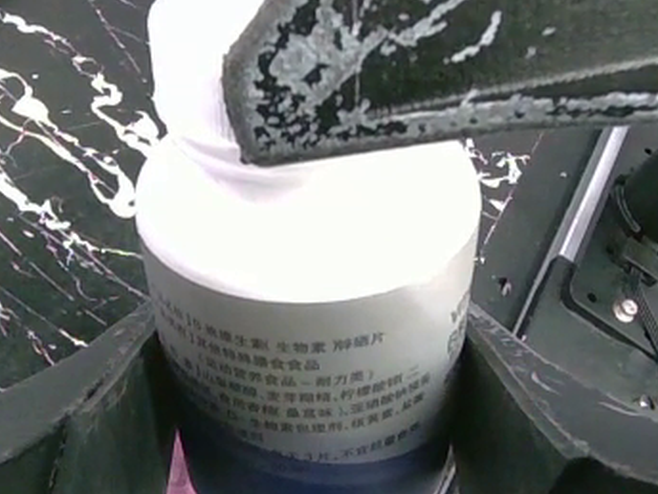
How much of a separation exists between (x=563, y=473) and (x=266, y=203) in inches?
1.78

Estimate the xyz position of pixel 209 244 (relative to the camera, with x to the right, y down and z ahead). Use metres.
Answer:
(-0.015, 0.000, 0.094)

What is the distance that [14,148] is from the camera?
0.39m

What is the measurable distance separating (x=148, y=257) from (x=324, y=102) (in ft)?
0.14

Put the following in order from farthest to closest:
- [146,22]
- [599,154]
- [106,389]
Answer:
[599,154] → [146,22] → [106,389]

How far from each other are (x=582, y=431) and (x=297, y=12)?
2.15 inches

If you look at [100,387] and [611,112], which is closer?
[611,112]

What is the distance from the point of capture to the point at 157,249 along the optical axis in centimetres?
9.8

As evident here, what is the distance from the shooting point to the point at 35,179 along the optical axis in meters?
0.38

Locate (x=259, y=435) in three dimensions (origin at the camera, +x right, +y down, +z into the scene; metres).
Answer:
(-0.010, 0.027, 0.109)

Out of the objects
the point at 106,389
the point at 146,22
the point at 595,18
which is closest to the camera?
the point at 595,18

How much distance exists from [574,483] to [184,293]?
52 mm

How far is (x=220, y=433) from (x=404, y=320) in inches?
1.39

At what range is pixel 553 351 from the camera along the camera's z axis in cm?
42.5

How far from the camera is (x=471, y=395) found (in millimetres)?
121

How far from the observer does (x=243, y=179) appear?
9.0 centimetres

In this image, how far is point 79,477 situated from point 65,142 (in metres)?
0.34

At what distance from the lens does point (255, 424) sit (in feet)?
0.35

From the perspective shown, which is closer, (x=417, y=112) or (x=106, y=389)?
(x=417, y=112)

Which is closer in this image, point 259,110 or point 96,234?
point 259,110

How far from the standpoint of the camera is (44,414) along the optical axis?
0.09m

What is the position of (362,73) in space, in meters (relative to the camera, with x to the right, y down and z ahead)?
(0.003, -0.017, 0.072)

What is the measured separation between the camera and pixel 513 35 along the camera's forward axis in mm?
70
